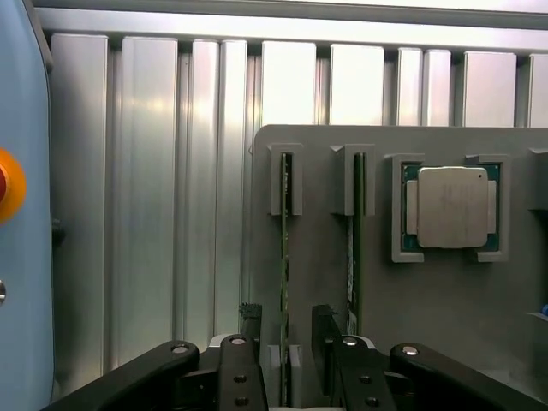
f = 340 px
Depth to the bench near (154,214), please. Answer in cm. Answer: around 19.4 cm
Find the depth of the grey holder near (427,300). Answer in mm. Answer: around 191 mm
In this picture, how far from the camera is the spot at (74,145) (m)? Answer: around 0.190 m
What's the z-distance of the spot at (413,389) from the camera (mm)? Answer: around 94 mm
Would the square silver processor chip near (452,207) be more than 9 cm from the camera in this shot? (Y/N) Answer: Y
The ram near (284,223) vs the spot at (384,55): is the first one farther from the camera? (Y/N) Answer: N
